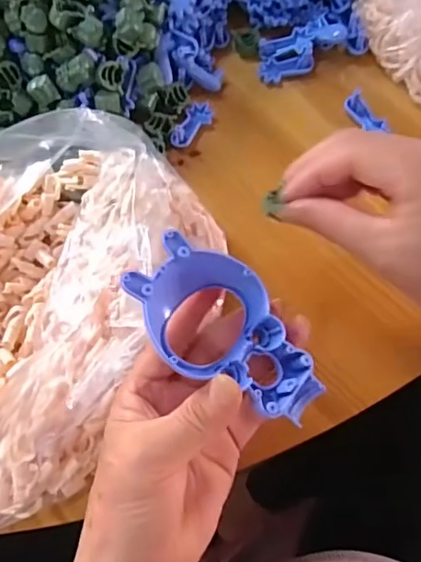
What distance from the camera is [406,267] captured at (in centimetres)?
25.6

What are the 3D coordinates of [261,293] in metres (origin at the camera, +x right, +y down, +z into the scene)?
(0.024, 0.006, 0.257)

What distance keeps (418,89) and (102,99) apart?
0.723 feet

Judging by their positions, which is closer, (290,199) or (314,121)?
(290,199)

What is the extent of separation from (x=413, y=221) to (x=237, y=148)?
16.5 cm

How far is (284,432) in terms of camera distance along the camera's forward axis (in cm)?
30.1

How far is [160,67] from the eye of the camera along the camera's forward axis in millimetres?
370

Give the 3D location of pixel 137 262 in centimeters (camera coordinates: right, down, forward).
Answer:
(-3.8, -0.9, 27.5)

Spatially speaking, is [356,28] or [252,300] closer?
[252,300]

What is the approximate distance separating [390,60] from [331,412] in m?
0.26

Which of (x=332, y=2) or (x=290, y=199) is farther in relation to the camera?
(x=332, y=2)

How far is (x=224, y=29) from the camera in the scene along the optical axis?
399mm

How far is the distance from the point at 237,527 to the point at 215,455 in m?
0.63

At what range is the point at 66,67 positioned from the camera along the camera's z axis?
1.127 feet

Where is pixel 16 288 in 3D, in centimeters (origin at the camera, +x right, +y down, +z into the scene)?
(-11.8, 0.5, 31.5)

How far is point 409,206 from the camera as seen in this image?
0.24 meters

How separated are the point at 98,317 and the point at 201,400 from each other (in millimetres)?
87

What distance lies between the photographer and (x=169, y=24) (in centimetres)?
37.1

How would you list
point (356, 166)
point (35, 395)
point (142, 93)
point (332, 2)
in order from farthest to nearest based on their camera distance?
point (332, 2) → point (142, 93) → point (35, 395) → point (356, 166)

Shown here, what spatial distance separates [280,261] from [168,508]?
0.557ft

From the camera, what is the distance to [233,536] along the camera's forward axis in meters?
0.82

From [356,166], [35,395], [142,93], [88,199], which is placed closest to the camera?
[356,166]

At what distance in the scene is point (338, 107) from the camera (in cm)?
38.7
